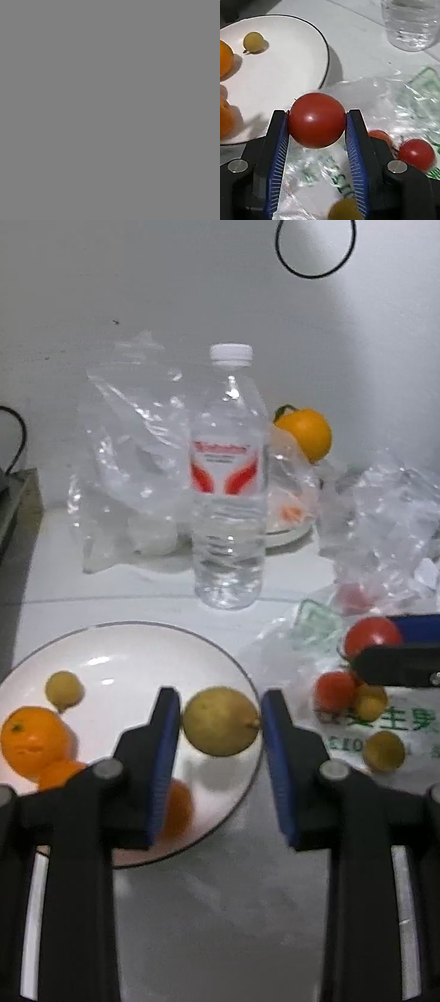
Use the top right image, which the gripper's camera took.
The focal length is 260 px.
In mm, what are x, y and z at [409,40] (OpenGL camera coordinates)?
(85, 70, -257)

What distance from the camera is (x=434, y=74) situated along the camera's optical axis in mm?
206

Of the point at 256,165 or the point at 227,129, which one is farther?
the point at 227,129

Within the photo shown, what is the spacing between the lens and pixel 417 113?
0.208 m

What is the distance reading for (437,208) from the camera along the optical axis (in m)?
0.073

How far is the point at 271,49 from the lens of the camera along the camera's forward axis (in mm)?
290

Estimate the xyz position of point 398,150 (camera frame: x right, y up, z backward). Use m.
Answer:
(0.051, -0.032, -0.189)

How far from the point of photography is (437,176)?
0.613ft

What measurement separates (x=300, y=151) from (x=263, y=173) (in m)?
0.125

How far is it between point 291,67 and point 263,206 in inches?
8.29

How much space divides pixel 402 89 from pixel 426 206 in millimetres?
158

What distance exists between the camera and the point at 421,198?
0.232ft

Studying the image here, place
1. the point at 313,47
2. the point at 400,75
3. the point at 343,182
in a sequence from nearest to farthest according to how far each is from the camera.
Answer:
the point at 343,182
the point at 400,75
the point at 313,47

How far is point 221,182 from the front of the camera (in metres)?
0.074

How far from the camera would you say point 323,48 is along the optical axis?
0.803ft

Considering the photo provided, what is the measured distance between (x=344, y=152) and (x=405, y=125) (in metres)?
0.054

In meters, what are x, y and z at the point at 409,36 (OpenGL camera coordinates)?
(0.084, 0.074, -0.253)

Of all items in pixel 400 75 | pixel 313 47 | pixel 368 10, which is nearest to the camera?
pixel 400 75

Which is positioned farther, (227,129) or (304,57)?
(304,57)

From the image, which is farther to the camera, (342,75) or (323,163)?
(342,75)

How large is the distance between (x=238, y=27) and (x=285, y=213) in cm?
22.4

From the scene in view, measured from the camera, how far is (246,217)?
72mm

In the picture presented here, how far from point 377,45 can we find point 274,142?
0.704ft
